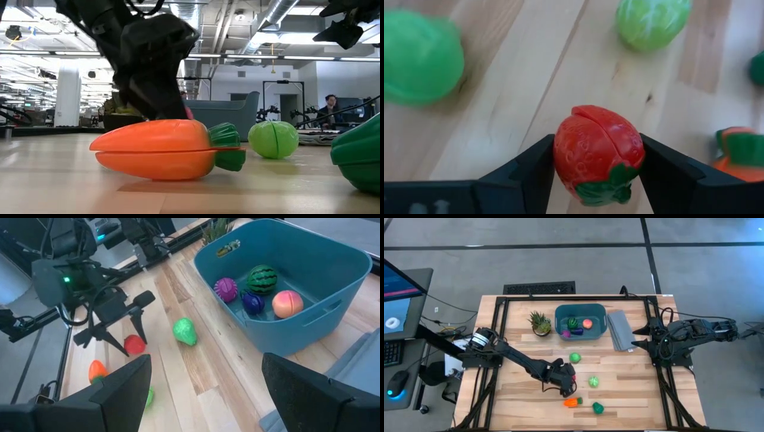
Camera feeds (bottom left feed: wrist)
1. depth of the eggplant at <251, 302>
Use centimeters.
Approximately 40.9 centimeters.
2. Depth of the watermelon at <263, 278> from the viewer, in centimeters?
That's 41.7 centimeters.
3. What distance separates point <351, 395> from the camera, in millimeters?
It's about 62 millimeters away.
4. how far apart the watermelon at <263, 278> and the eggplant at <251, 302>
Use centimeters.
5.6 centimeters or so.
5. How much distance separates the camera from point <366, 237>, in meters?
1.626 meters, roughly.
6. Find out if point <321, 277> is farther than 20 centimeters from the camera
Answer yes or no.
Yes
